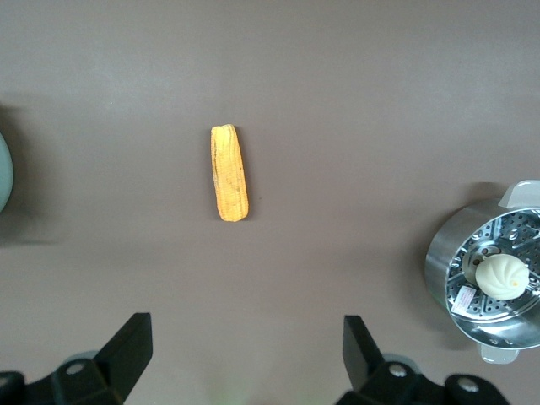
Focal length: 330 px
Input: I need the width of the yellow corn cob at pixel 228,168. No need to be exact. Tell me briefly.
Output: My estimate is 2 inches.
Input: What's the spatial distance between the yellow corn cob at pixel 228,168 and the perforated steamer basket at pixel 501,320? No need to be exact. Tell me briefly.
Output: It's about 22 inches.
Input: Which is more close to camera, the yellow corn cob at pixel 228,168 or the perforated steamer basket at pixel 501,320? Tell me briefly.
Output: the yellow corn cob
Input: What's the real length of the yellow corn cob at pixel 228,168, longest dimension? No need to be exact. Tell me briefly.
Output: It measures roughly 6 inches.
